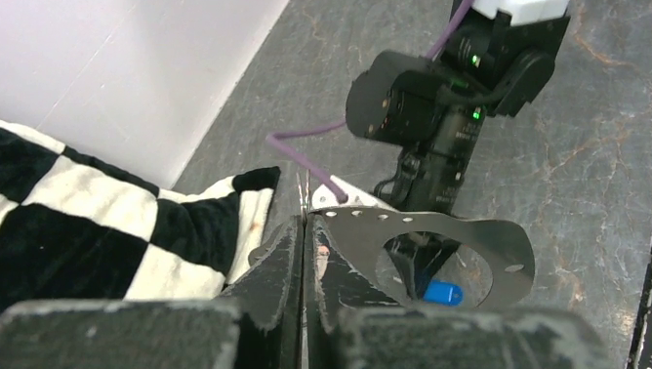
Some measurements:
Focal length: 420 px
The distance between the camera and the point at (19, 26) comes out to fifty-nine centimetres.
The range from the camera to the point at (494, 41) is thirty-one centimetres.
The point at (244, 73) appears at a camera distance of eighty-six centimetres.
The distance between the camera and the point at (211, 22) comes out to eighty-two centimetres.
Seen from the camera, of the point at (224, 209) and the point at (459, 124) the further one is the point at (224, 209).
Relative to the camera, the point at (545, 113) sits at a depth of fifty centimetres.
